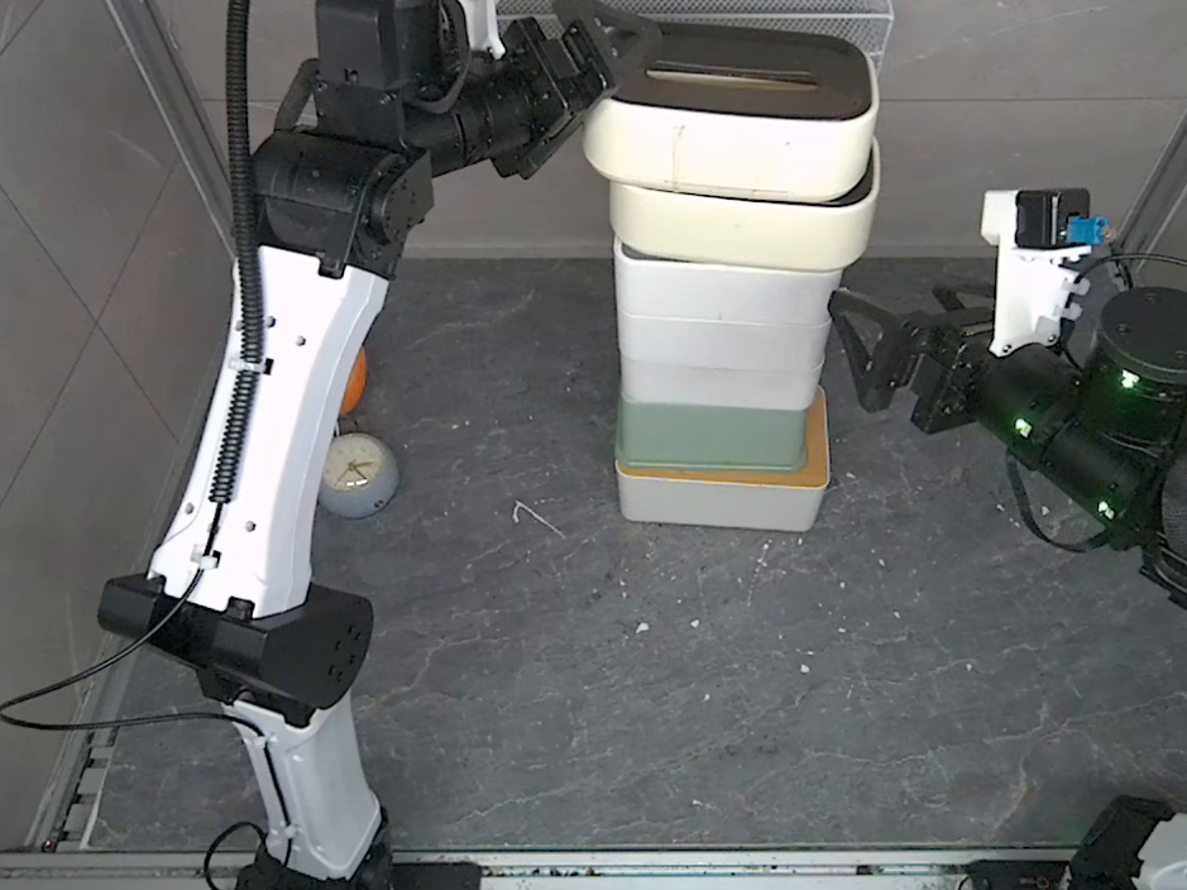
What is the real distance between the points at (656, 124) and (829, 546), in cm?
54.6
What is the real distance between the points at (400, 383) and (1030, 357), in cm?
78.1
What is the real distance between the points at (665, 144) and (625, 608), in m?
0.509
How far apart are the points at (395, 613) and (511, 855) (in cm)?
25.5
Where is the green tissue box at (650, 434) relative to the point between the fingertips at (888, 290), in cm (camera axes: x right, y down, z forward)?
-15.6, 12.7, 29.7
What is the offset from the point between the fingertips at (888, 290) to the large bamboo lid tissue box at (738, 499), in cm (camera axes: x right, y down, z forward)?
-6.4, 20.2, 35.7
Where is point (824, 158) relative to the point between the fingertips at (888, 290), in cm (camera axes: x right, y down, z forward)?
-3.9, -8.9, 1.2
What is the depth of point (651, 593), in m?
0.932
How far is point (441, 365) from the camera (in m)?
1.119
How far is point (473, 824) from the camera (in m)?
0.799
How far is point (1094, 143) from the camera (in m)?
1.139
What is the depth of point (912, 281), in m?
1.211
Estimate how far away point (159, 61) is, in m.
1.005
